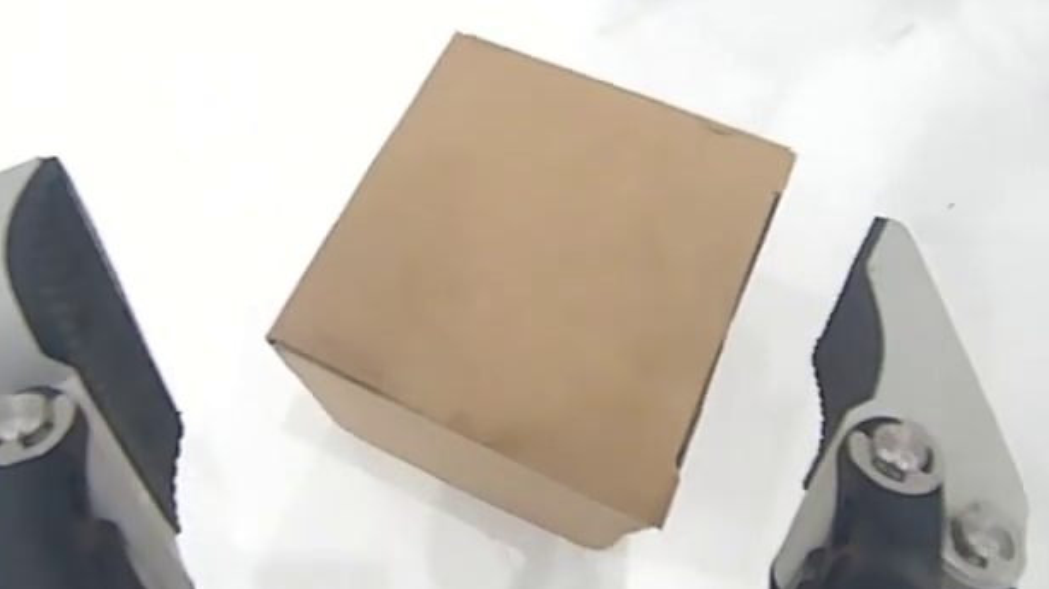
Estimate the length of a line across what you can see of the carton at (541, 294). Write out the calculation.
Actual size ≈ 7.9 cm
Endpoints: (335, 220), (719, 359)
Apparent size = √((719 − 335)² + (359 − 220)²) = 408 px
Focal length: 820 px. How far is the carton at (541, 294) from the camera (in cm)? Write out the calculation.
Depth = focal length × actual size / apparent size = 820 × 7.9 / 408 = 15.9 cm
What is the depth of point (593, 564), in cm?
20.8
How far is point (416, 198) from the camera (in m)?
0.17
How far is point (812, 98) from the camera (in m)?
0.27
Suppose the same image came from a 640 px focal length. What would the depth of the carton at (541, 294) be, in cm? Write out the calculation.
Depth = focal length × actual size / apparent size = 640 × 7.9 / 408 = 12.4 cm
